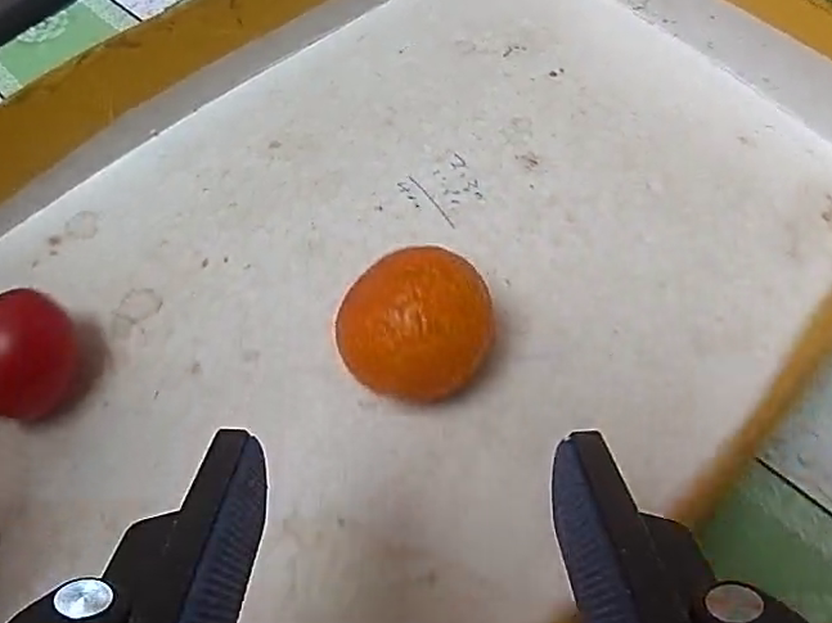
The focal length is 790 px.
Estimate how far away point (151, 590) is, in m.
0.08
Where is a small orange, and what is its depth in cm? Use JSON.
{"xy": [417, 312], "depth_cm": 16.6}
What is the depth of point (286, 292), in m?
0.20
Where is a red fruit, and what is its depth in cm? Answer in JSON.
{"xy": [17, 348], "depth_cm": 17.2}
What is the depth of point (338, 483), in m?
0.17
